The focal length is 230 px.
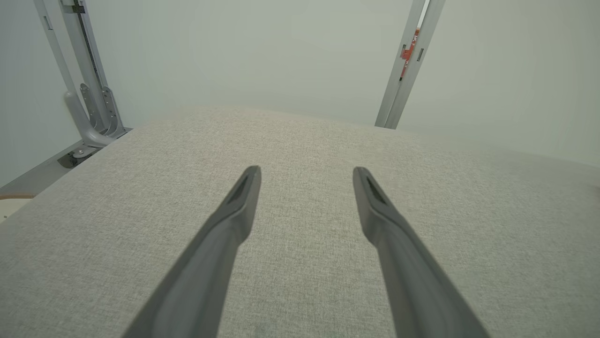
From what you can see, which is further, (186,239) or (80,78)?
(80,78)

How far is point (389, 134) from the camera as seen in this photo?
441 mm

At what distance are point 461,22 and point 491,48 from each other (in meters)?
0.119

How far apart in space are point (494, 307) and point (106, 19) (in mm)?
1084

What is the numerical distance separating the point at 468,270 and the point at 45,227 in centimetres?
40.3

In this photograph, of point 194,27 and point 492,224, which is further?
point 194,27

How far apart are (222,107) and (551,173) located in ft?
2.085

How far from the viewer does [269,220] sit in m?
0.231

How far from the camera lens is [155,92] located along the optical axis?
80.6 centimetres

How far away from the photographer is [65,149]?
0.718m

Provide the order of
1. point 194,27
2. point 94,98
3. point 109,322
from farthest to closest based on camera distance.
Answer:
point 94,98 → point 194,27 → point 109,322

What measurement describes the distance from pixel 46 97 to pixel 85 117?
0.421 ft

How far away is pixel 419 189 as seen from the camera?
11.55 inches

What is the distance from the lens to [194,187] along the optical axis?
10.20 inches

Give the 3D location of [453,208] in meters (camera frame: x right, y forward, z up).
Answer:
(0.186, 0.270, -0.056)

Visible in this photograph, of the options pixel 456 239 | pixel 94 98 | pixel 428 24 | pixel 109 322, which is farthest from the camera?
pixel 94 98

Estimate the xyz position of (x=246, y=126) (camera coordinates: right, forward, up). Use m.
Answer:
(-0.090, 0.391, 0.059)

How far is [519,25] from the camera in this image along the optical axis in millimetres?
578

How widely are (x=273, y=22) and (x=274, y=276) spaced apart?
2.225ft

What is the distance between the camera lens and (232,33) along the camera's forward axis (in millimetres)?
676

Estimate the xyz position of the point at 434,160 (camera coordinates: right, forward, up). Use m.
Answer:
(0.216, 0.360, 0.001)

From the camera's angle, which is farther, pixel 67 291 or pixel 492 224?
pixel 492 224

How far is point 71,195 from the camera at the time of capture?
0.241m
